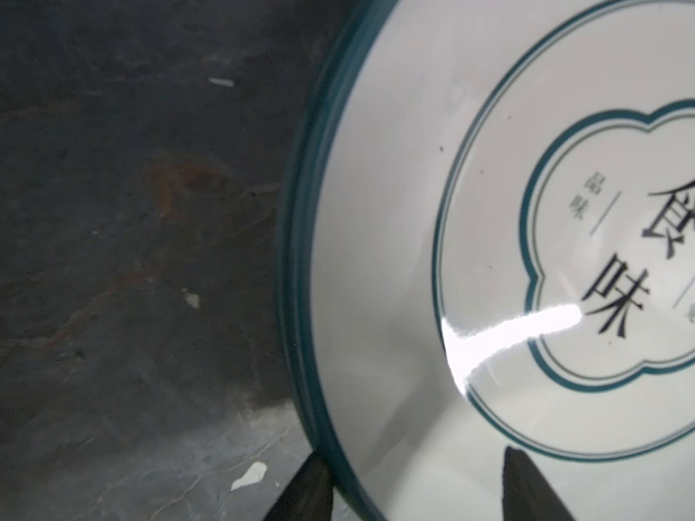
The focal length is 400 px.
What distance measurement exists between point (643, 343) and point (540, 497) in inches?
2.69

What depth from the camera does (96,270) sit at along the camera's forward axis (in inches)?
4.43

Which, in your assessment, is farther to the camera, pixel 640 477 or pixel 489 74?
pixel 640 477

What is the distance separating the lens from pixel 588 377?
11.1 cm

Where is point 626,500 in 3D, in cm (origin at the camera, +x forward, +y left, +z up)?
(11.7, -9.1, -7.3)

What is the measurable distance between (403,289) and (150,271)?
6.5cm

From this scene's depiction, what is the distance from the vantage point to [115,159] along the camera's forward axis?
0.348 feet

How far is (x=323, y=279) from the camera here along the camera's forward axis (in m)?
0.10

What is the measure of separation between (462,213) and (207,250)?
0.221 feet

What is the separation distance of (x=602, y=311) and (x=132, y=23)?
140 millimetres

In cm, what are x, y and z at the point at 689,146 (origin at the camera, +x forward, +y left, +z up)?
(9.4, -9.6, 3.0)

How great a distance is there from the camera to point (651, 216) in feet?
0.32

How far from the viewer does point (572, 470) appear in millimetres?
117

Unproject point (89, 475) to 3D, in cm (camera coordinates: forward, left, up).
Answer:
(12.6, 6.9, -5.5)

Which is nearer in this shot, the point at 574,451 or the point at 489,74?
the point at 489,74

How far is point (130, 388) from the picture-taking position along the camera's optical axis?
121mm

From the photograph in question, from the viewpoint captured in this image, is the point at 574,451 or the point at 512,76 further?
the point at 574,451

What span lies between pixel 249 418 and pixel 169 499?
32 millimetres

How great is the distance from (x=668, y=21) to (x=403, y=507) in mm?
137

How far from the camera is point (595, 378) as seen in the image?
0.364 ft

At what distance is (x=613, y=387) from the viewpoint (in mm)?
112
